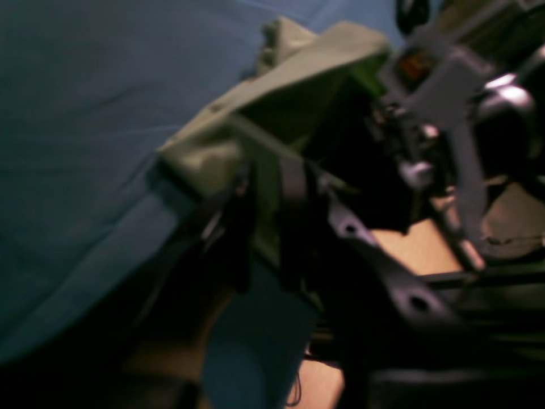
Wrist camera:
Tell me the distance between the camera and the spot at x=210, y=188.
About 221 millimeters.
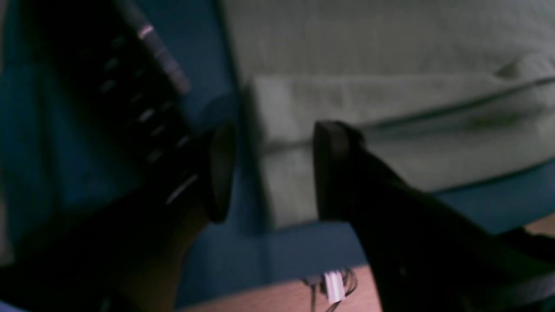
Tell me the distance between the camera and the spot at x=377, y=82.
About 179 millimeters.
